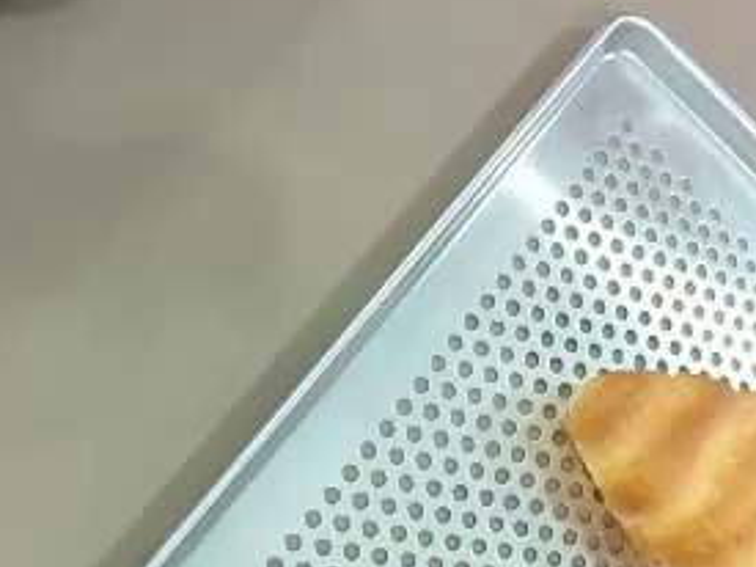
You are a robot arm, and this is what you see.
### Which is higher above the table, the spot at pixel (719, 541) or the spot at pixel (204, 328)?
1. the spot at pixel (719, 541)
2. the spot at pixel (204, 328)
1

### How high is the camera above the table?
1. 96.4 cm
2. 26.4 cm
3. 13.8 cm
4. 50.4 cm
2

